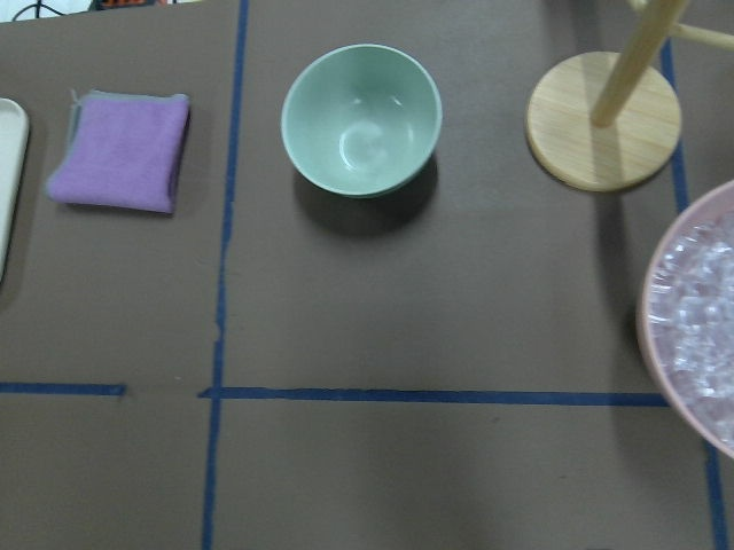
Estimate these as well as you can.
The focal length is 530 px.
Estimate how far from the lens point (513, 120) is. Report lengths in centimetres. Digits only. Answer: 48.3
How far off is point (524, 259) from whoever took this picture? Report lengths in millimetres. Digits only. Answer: 456
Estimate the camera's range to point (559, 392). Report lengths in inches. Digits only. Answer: 17.0
